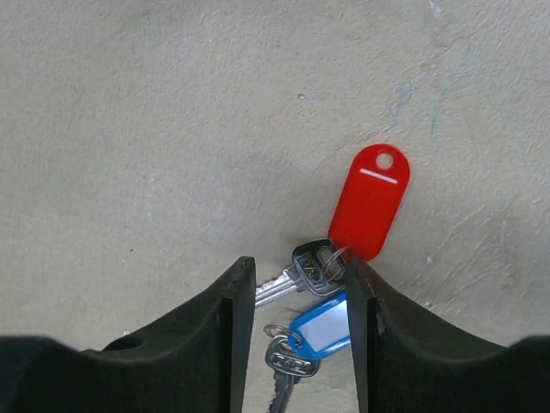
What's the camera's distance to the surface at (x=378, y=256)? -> The range from the camera to the surface at (x=378, y=256) is 16.6 cm.
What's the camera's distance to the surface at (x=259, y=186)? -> The range from the camera to the surface at (x=259, y=186) is 16.7 cm.
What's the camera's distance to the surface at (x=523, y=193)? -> The range from the camera to the surface at (x=523, y=193) is 14.7 cm.
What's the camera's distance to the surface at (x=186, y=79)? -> The range from the camera to the surface at (x=186, y=79) is 15.9 cm.
